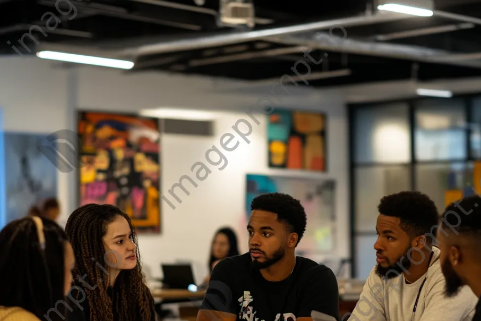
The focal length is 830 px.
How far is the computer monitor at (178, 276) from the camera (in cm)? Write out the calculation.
Opposite edges: (162, 280), (194, 280)
True span ≈ 34.2 cm
Apparent span = 194 − 162 = 32 px
Depth = focal length × true span / apparent span = 830 × 34.2 / 32 = 887.1 cm
